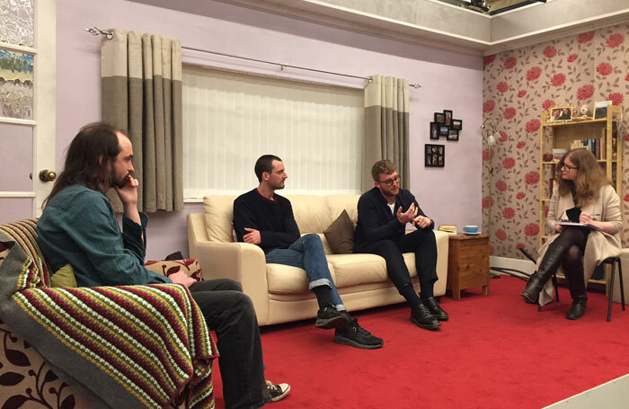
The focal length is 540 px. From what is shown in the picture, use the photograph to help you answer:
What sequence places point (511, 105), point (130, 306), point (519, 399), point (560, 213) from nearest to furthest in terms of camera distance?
point (130, 306)
point (519, 399)
point (560, 213)
point (511, 105)

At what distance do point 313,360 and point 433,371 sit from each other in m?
0.60

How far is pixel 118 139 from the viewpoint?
1858 mm

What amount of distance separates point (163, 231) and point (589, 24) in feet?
13.9

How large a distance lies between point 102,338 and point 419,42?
4.76 metres

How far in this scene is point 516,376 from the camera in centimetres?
254

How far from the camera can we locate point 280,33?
455 cm

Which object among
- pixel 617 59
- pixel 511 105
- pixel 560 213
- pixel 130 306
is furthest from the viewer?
pixel 511 105

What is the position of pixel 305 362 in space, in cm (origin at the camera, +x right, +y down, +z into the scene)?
(-4, 80, 274)

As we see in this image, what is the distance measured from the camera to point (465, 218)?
5.95m

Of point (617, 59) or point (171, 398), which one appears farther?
point (617, 59)

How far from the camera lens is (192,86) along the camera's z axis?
4.19 metres

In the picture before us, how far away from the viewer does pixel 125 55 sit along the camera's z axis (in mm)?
3654

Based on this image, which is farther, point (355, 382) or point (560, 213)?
point (560, 213)

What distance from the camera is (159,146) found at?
12.5ft

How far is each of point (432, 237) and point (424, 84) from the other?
2312 millimetres

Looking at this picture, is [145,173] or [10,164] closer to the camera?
[10,164]

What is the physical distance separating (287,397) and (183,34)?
2.87 m

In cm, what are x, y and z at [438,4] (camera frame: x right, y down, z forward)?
(122, -196, 535)

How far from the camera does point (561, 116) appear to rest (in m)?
5.03

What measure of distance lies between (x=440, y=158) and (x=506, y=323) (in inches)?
97.7

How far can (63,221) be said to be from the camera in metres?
1.63

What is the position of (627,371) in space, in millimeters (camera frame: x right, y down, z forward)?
(1517, 810, 2631)
